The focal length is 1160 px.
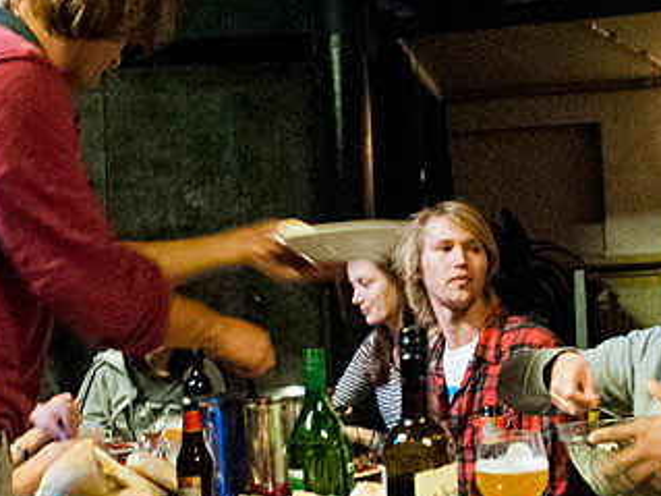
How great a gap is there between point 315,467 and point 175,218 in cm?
476

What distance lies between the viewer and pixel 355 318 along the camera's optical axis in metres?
6.91

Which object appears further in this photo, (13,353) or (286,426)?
(286,426)

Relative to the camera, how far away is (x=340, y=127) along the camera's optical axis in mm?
6720

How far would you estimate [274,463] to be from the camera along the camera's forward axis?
2380 mm

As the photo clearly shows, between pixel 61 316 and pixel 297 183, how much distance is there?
4.98 m

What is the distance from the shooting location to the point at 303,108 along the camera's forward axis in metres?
6.98

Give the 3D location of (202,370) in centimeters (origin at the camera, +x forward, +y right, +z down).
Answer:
(510, -57, 54)

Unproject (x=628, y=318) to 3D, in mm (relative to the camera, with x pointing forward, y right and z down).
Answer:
(11193, 2817, 681)

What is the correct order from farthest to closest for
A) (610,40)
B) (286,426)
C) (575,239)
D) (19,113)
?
1. (575,239)
2. (610,40)
3. (286,426)
4. (19,113)

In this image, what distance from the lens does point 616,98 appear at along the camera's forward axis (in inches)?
455

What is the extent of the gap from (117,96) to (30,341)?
4980 millimetres

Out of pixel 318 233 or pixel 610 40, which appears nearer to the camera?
pixel 318 233

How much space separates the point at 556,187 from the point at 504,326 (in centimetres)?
802

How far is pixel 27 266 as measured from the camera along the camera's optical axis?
198 centimetres

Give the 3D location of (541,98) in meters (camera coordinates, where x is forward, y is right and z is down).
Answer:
(11.67, 2.05, -1.44)

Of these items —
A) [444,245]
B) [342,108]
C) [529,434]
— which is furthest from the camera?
[342,108]

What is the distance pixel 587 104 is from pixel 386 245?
9780 mm

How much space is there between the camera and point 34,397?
222 cm

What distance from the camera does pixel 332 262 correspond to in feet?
7.75

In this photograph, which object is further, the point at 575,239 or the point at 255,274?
the point at 575,239

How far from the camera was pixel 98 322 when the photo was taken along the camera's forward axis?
2006 millimetres

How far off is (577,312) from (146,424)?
4.86 metres
